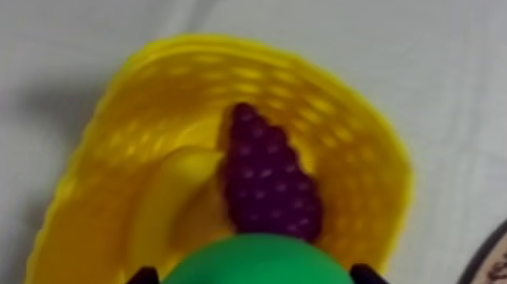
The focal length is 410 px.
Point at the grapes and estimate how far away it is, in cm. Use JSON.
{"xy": [270, 175], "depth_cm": 29.1}
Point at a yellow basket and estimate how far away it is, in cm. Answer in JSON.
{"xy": [368, 144], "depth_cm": 25.3}
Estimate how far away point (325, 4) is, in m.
0.355
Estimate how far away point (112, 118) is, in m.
0.243
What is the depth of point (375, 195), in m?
0.250
